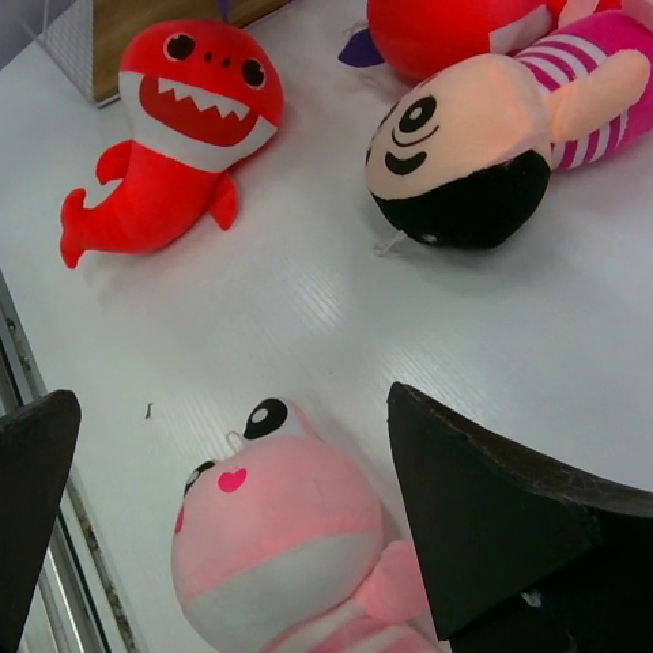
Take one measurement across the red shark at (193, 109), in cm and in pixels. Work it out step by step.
Physical span ≈ 18.3 cm
Edge pixels: (135, 254), (228, 24)
Apparent span = √((228 - 135)² + (254 - 24)²) = 248 px
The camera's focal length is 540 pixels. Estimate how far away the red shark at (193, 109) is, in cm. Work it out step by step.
Depth = focal length · physical span / apparent span = 540 · 18.3 / 248 = 39.8 cm
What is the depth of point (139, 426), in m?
0.388
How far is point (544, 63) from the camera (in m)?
0.287
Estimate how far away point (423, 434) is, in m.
0.119
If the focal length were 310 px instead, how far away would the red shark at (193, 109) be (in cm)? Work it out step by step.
Depth = focal length · physical span / apparent span = 310 · 18.3 / 248 = 22.9 cm
